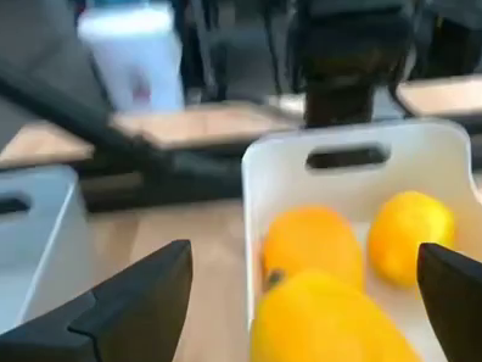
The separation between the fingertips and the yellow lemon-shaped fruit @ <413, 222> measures 134 mm.
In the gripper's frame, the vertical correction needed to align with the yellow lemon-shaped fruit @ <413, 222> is 40 mm down.
